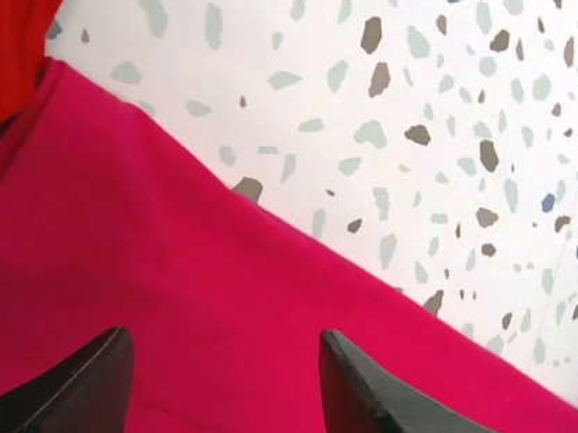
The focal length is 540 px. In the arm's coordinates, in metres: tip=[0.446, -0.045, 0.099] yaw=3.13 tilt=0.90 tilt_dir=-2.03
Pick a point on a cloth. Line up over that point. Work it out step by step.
Cloth: at (80, 226)
Going straight down, the gripper lands at: (133, 300)
Error right in the image ≈ -0.023 m
Error up in the image ≈ 0.031 m
Image right, in the arm's axes = (cos(yaw), sin(yaw)) = (cos(3.13), sin(3.13)) = (-1.000, 0.012)
Image up, in the arm's axes = (-sin(yaw), cos(yaw)) = (-0.012, -1.000)
Move = error right × image right + error up × image up = -0.023 × (-1.000, 0.012) + 0.031 × (-0.012, -1.000) = (0.023, -0.031) m
New position = tip + move = (0.446, -0.045) + (0.023, -0.031) = (0.469, -0.076) m
Distance to move = √(0.023² + (-0.031)²) = 0.039 m
Lined up already (within 0.02 m)? 0.039 ≥ 0.02, so no
